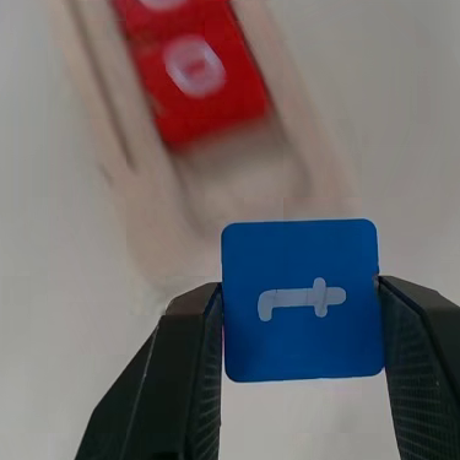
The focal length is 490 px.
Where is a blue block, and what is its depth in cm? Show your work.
Position in the image: (301, 304)
Edge pixels: (299, 222), (305, 378)
Span in pixels = sqrt((305 - 299)**2 + (378 - 222)**2) = 156 px
True span ~ 3.1 cm
Depth = focal length * true span / span in pixels = 490 * 3.1 / 156 = 9.7 cm
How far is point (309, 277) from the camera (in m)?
0.10
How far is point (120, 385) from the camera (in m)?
0.07
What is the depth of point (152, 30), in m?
0.13
